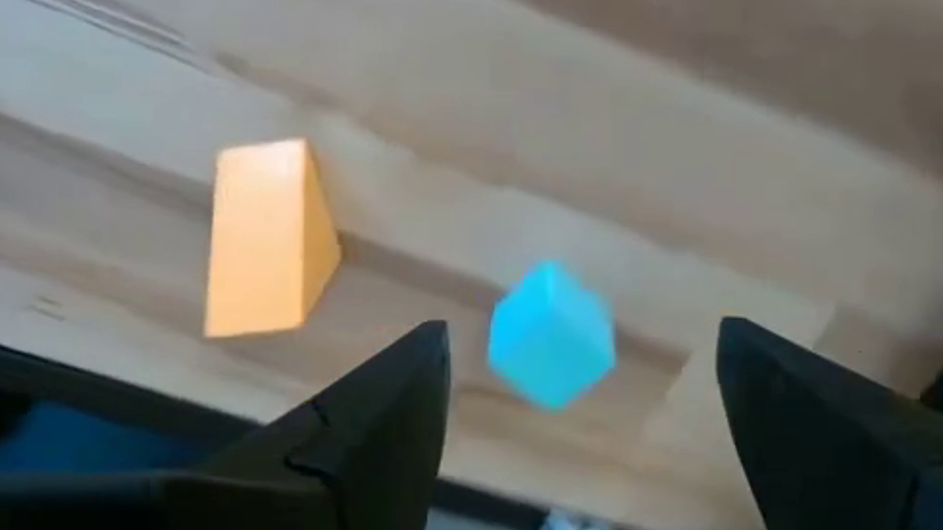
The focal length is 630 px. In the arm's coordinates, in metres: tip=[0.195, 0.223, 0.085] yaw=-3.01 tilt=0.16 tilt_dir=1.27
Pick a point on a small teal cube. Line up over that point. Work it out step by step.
Small teal cube: at (551, 338)
Where the gripper would land: (589, 151)
Gap right in the picture ≈ -0.010 m
Gap up in the picture ≈ -0.046 m
Picture right, in the arm's axes = (cos(yaw), sin(yaw)) = (cos(-3.01), sin(-3.01)) = (-0.991, -0.131)
Picture up, in the arm's axes = (-sin(yaw), cos(yaw)) = (0.131, -0.991)
Move = gap right × picture right + gap up × picture up = -0.010 × (-0.991, -0.131) + (-0.046) × (0.131, -0.991) = (0.004, 0.047) m
Target = tip + move = (0.195, 0.223) + (0.004, 0.047) = (0.199, 0.270) m
Length of the move = √(0.004² + 0.047²) = 0.047 m
Lined up before moving (within 0.02 m)? 0.047 ≥ 0.02, so no
